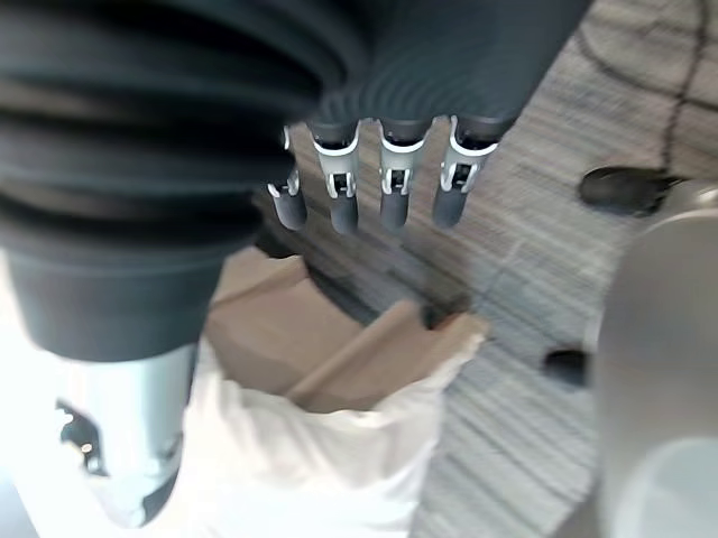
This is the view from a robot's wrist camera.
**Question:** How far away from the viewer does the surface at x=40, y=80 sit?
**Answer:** Somewhere near 4.3 cm.

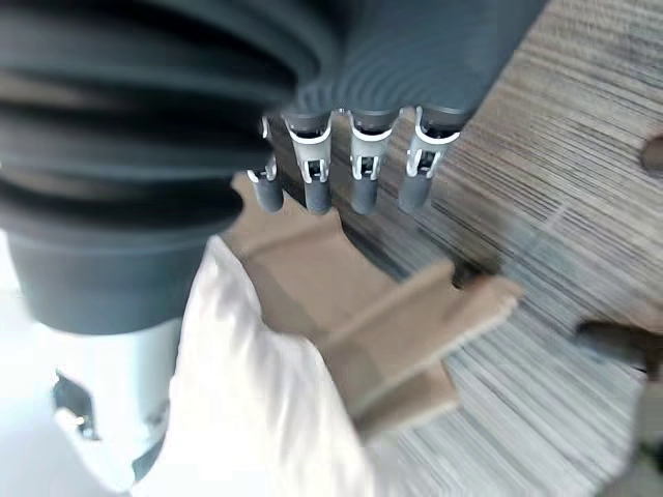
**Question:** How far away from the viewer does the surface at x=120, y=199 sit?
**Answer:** Somewhere near 5.6 cm.

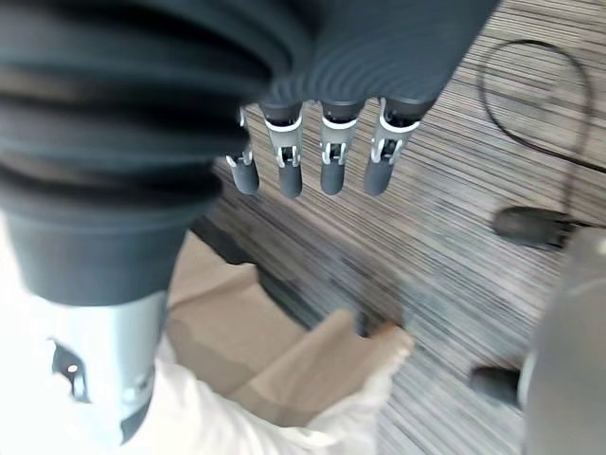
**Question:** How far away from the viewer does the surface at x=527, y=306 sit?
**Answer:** Somewhere near 55.1 cm.

